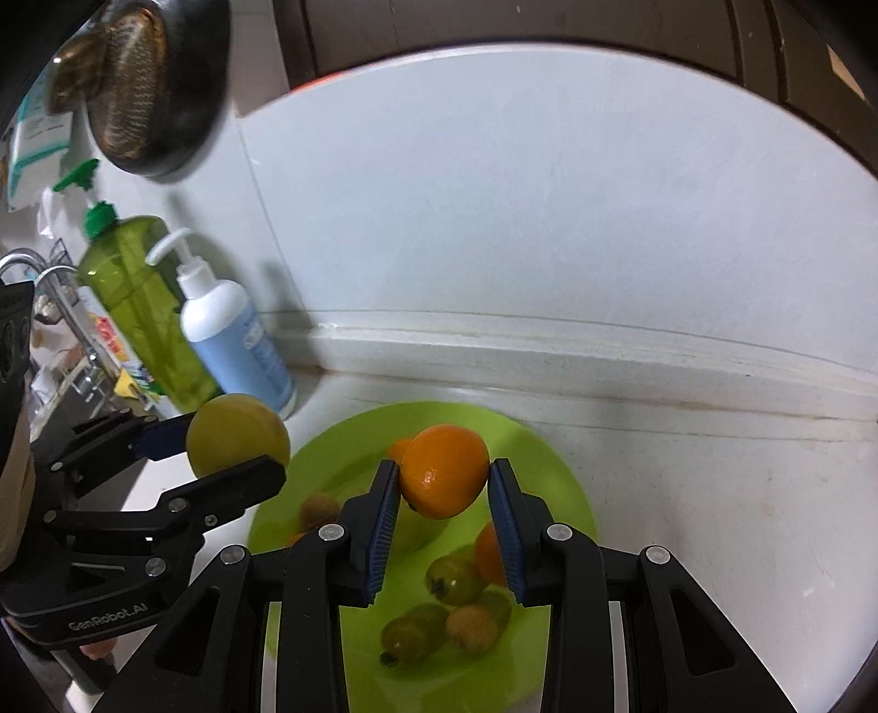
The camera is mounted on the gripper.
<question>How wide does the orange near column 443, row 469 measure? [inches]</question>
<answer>1.2 inches</answer>
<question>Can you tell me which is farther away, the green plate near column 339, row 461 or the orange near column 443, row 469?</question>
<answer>The green plate is further.</answer>
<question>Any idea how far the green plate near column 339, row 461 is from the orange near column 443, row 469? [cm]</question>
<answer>Somewhere around 14.5 centimetres.</answer>
